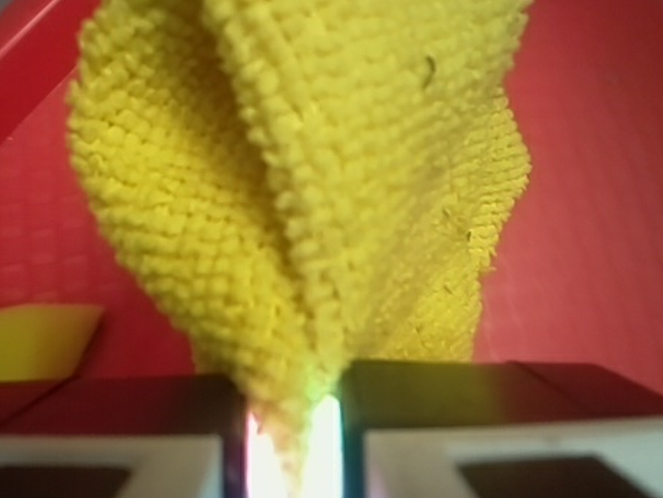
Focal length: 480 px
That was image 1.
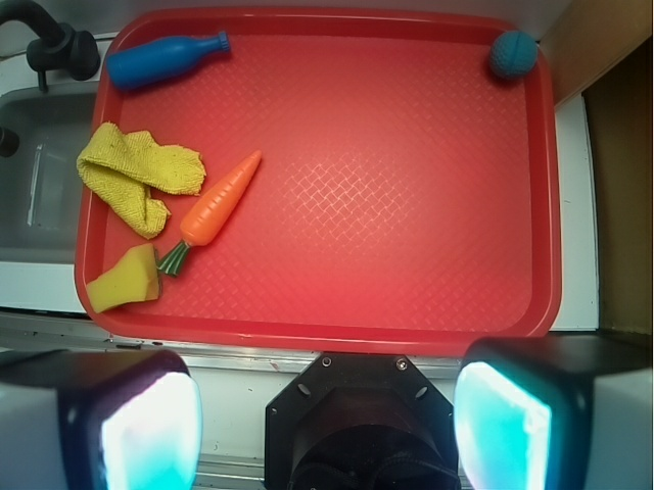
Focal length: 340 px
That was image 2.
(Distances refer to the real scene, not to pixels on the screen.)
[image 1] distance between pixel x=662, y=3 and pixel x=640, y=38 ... 2.1 cm
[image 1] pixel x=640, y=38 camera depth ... 16.4 cm
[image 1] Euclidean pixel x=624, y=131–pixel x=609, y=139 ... 0.7 cm
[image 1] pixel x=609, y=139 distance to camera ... 15.3 cm
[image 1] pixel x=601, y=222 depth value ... 14.6 cm
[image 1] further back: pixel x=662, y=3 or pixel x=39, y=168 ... Pixel x=662, y=3
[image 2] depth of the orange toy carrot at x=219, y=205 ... 27.9 cm
